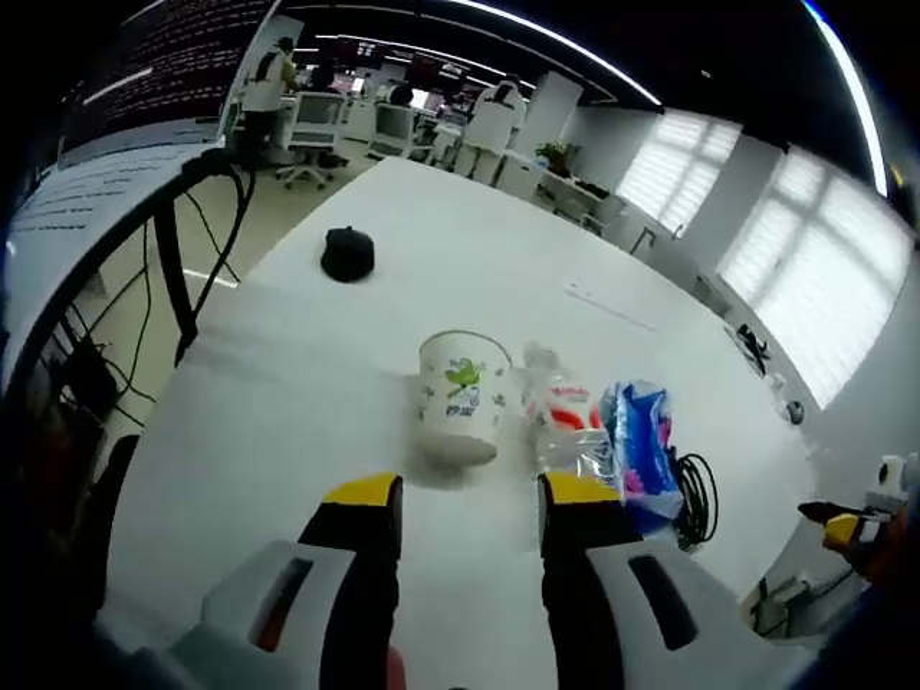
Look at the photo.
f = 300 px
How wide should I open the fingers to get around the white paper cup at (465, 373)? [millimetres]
I'd say 58 millimetres.
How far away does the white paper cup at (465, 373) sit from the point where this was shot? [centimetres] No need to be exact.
Depth: 20 centimetres.
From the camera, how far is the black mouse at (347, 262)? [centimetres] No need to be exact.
Roughly 31 centimetres from the viewpoint.
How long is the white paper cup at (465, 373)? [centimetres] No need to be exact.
About 9 centimetres, I think.
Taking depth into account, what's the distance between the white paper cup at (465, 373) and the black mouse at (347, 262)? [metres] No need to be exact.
The distance is about 0.20 metres.
